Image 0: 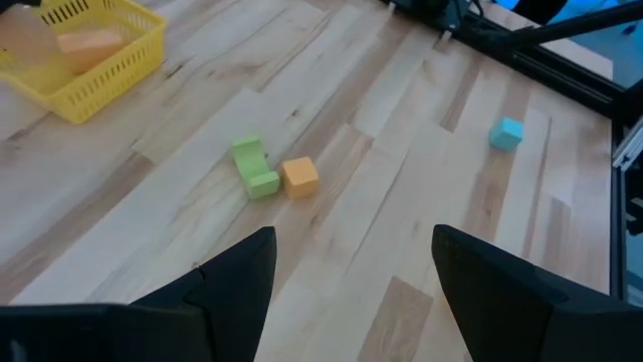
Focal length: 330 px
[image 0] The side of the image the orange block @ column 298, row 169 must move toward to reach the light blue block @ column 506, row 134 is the right.
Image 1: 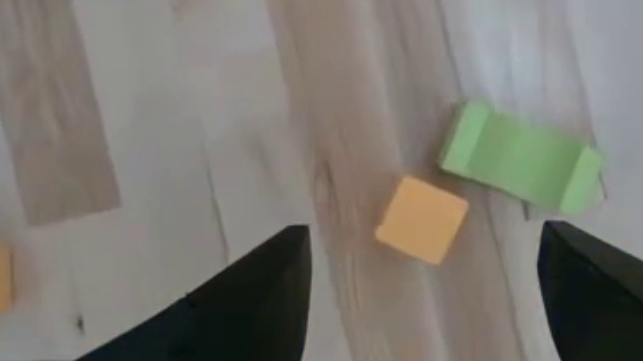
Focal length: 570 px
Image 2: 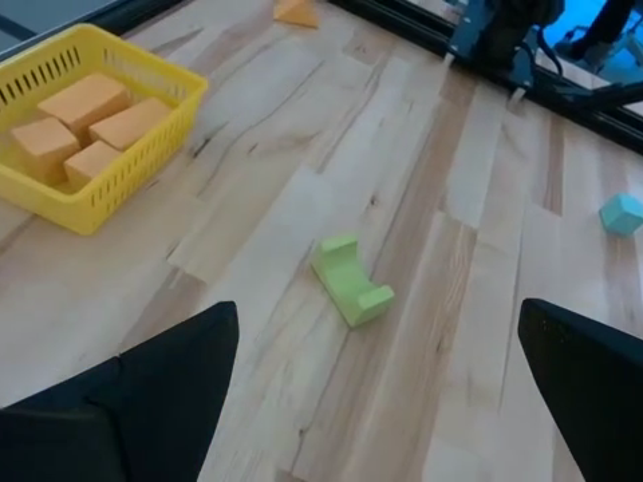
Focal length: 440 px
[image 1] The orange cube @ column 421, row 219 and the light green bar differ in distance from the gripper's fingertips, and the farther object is the light green bar.
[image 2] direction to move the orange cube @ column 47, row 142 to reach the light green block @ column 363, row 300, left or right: right
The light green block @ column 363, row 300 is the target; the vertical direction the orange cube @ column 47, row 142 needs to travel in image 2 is down.
